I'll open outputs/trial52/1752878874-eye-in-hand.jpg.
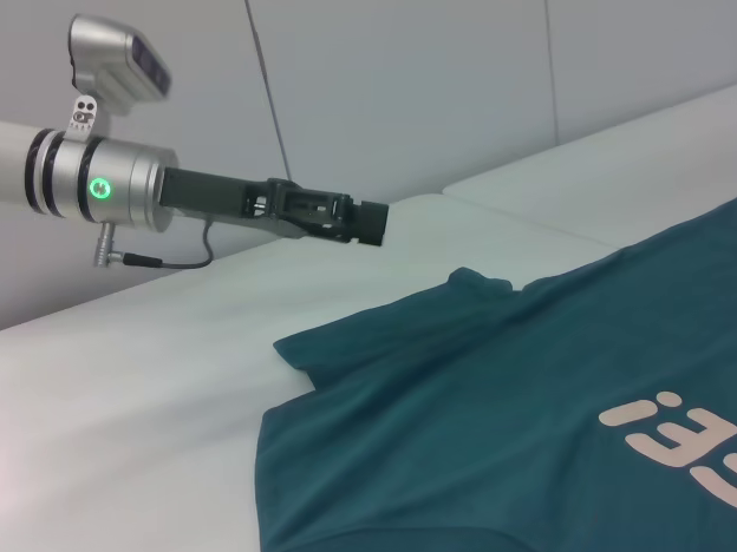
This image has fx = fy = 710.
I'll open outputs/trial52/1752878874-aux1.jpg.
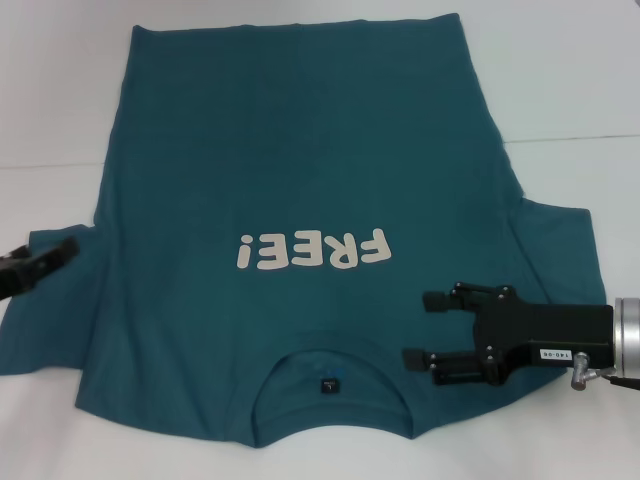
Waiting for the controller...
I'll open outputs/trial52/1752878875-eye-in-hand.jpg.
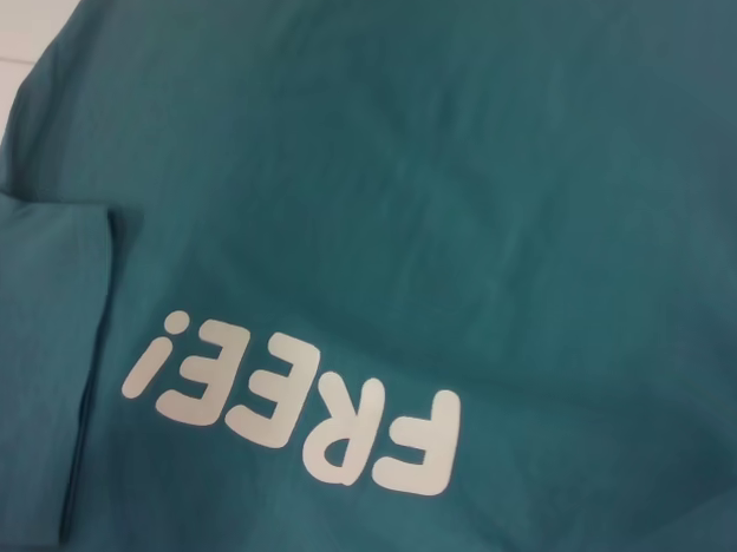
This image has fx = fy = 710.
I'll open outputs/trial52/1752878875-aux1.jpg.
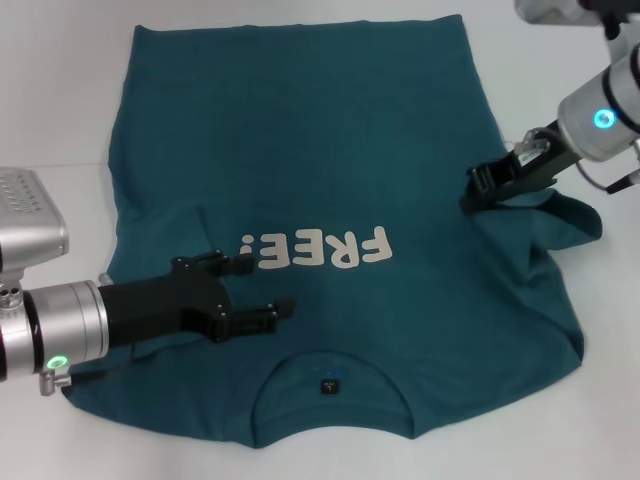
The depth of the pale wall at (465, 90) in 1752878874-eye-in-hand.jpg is 37.2 inches.
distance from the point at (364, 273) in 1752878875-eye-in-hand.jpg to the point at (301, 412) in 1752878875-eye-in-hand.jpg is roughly 3.0 inches
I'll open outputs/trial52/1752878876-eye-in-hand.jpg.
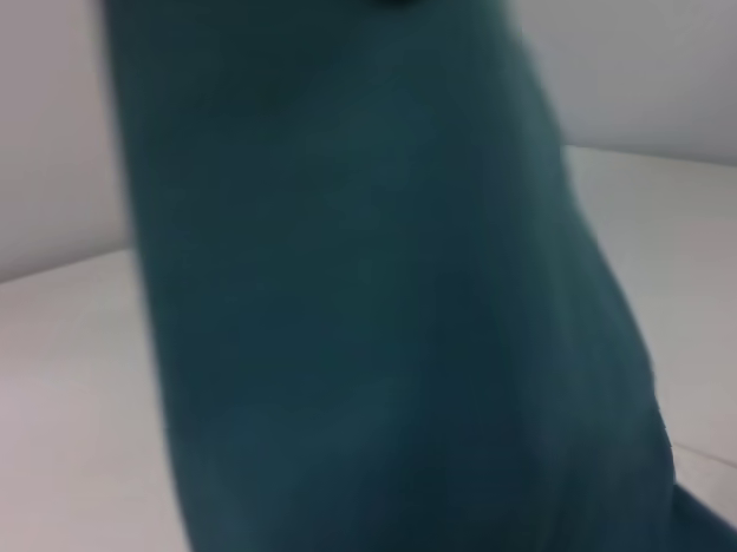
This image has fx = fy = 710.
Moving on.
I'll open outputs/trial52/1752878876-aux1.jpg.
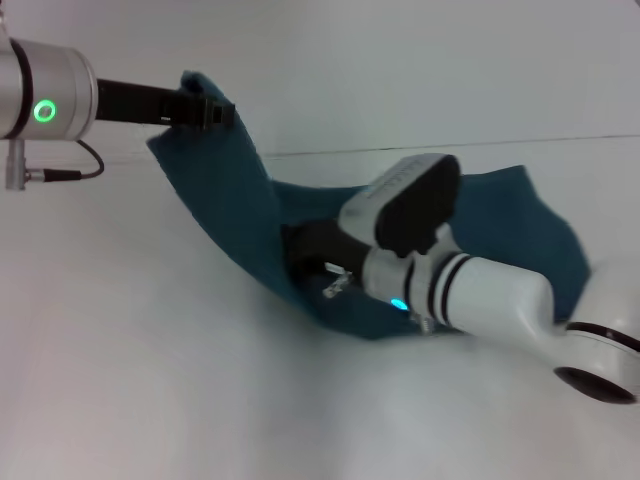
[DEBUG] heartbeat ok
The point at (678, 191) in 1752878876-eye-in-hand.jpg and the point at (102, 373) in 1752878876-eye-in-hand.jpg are 25.3 inches apart.
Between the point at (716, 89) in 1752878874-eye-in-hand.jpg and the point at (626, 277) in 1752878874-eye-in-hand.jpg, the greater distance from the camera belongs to the point at (716, 89) in 1752878874-eye-in-hand.jpg.
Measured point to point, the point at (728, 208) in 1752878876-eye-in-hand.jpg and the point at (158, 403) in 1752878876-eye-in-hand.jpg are 23.8 inches apart.
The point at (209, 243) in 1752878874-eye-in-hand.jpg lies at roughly 34.4 inches from the camera.
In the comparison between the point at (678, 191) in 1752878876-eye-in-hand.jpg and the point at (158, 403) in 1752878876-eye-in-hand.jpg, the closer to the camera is the point at (158, 403) in 1752878876-eye-in-hand.jpg.
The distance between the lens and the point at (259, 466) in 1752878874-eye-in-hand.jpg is 17.4 inches.
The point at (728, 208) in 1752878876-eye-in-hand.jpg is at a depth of 29.2 inches.
